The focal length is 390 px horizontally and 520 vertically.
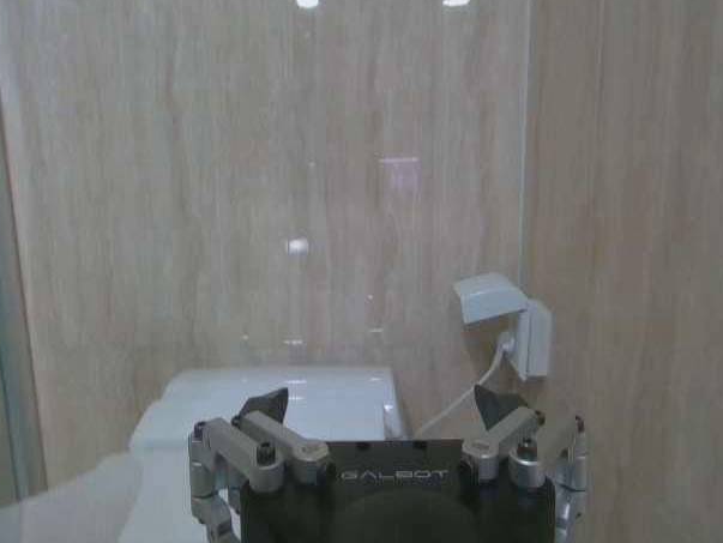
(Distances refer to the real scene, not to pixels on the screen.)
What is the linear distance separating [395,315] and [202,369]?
0.390m

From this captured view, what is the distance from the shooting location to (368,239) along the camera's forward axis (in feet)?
2.584

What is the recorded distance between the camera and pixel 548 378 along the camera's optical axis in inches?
25.79

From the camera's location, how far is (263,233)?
0.790m

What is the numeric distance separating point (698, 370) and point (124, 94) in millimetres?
945

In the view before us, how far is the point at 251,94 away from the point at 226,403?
0.439 metres

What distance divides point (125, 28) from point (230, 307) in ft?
1.468

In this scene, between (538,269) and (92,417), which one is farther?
(92,417)

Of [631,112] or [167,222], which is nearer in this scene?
[631,112]

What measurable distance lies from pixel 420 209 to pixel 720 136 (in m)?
0.480

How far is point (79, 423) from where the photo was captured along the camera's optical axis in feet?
2.793

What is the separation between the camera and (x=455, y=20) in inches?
29.00

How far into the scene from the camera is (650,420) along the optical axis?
422mm

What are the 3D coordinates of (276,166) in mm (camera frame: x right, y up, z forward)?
(-168, 156, 775)

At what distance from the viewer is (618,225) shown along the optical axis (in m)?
0.480

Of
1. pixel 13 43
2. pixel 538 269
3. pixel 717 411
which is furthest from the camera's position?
pixel 13 43

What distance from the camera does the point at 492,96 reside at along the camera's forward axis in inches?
29.54

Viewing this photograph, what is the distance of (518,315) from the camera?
66.0 centimetres

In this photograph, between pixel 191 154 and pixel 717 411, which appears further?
pixel 191 154

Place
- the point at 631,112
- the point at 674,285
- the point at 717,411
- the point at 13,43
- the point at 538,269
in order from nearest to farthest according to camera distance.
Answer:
the point at 717,411, the point at 674,285, the point at 631,112, the point at 538,269, the point at 13,43

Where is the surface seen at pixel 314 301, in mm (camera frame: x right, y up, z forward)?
(-96, -46, 805)

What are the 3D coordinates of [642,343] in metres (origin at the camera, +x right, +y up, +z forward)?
(0.323, -0.062, 0.437)

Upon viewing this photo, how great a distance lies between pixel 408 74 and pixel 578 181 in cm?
34.7
